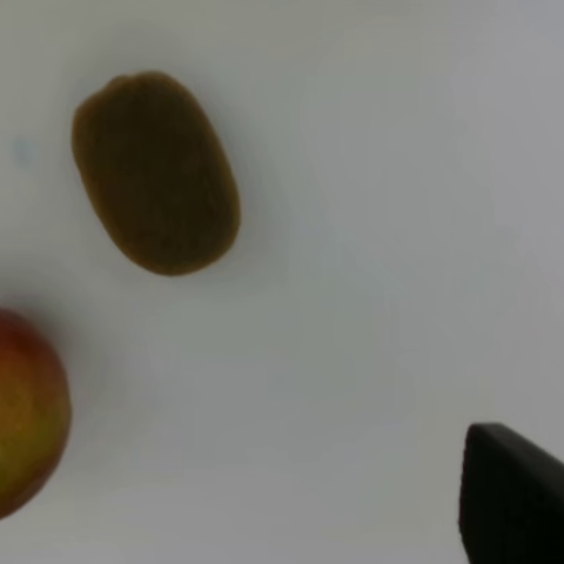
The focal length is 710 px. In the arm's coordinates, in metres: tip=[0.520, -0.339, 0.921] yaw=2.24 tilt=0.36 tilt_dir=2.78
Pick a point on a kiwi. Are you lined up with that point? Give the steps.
Kiwi: pixel (155, 169)
Going straight down, the gripper lands at: (64, 273)
Gap right in the picture ≈ 0.031 m
Gap up in the picture ≈ 0.043 m
Picture right, in the arm's axes = (cos(yaw), sin(yaw)) = (cos(2.24), sin(2.24)) = (-0.620, 0.784)
Picture up, in the arm's axes = (-sin(yaw), cos(yaw)) = (-0.784, -0.620)
Move = gap right × picture right + gap up × picture up = 0.031 × (-0.620, 0.784) + 0.043 × (-0.784, -0.620) = (-0.053, -0.002) m
New position = tip + move = (0.520, -0.339) + (-0.053, -0.002) = (0.467, -0.341) m
Length of the move = √((-0.053)² + (-0.002)²) = 0.053 m
Lined up (within 0.02 m)? 0.053 ≥ 0.02, so no
